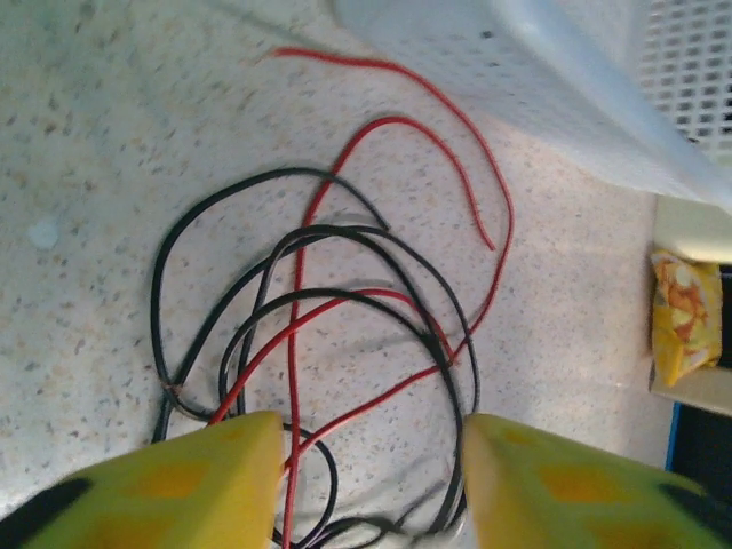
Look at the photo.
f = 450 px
[request] In three-dimensional space, how far apart are the surface at (495, 119) and the surface at (363, 470)? [mm] Return JSON.
[reply] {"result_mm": 213}
[request] How much farther off is the surface at (363, 470) than the surface at (156, 352)? [mm] Return JSON.
[reply] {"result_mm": 70}
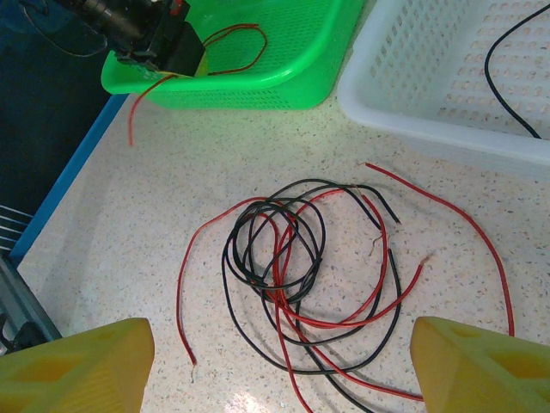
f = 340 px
[request] In three-dimensional space, how far apart are the surface at (96, 298) and the surface at (320, 365)? [mm] Return JSON.
[reply] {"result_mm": 332}
[request] How much farther off is the surface at (180, 97) than the surface at (397, 177)? [mm] Return JSON.
[reply] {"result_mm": 136}
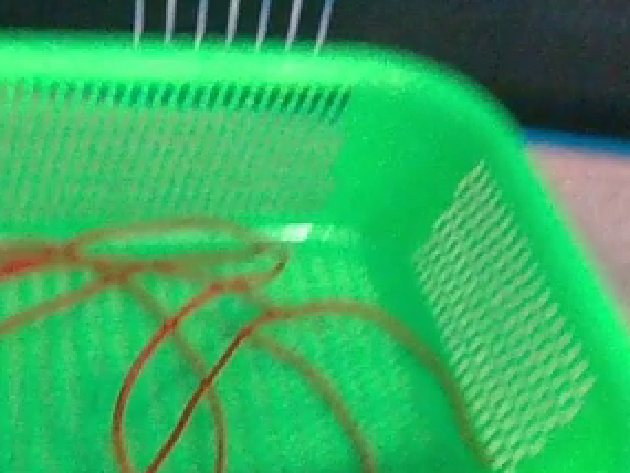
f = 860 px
[request] In three-dimensional space, how far apart are the surface at (365, 235) and the surface at (434, 264)? [mm] Return JSON.
[reply] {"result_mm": 46}
[request] How much farther off is the surface at (343, 62) than the surface at (180, 436)? [mm] Return JSON.
[reply] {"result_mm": 60}
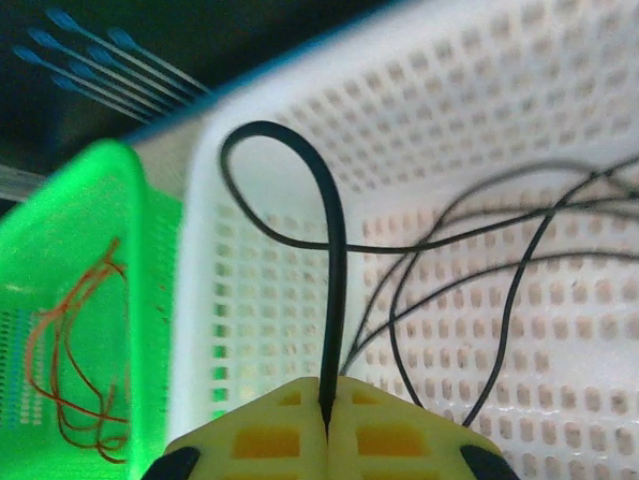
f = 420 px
[request] In three-dimensional space, how far apart are the surface at (216, 390) and the surface at (8, 30)? [mm] Return JSON.
[reply] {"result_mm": 352}
[request] How much farther off is the surface at (157, 111) than the surface at (457, 381)? [mm] Return JSON.
[reply] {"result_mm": 246}
